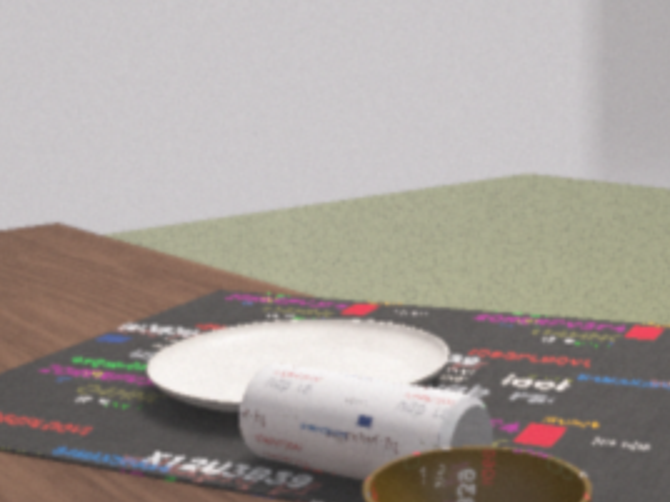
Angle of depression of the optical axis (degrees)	11°
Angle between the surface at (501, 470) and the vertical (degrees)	17°
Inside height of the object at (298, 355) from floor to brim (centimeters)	1.5 centimeters
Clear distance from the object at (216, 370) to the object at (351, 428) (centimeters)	1.0 centimeters
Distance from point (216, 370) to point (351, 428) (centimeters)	24.1 centimeters
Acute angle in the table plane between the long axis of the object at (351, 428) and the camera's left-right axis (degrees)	36°
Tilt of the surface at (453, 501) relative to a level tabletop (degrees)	59°
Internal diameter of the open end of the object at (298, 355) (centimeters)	19.9 centimeters
